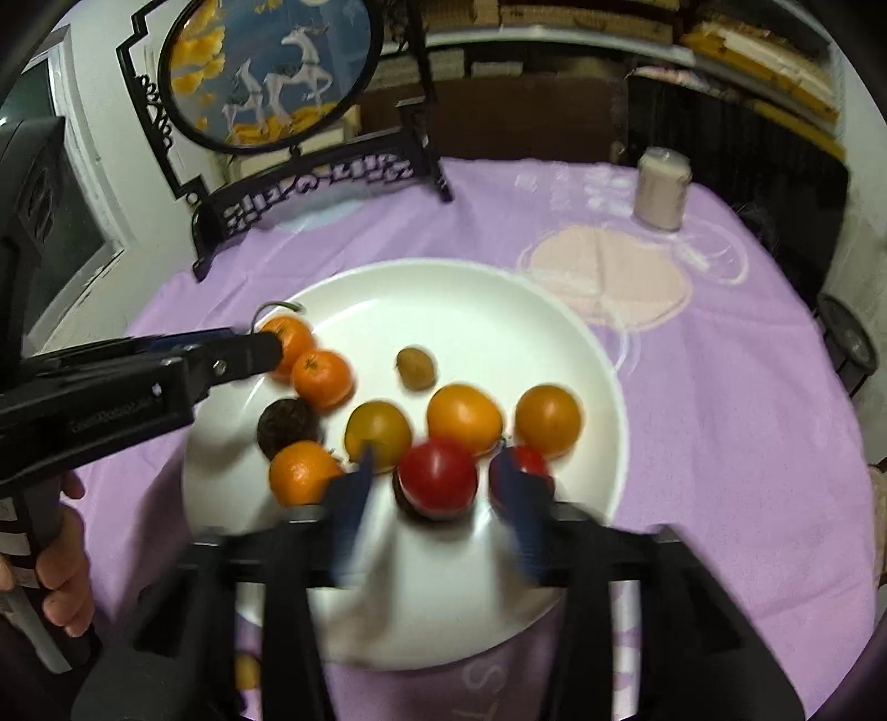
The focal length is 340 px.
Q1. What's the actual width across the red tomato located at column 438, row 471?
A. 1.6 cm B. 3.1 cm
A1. B.

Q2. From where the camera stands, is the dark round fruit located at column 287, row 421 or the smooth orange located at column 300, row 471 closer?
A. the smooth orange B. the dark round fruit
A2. A.

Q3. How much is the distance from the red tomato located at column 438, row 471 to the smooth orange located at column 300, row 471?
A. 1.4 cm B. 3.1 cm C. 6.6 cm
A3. C.

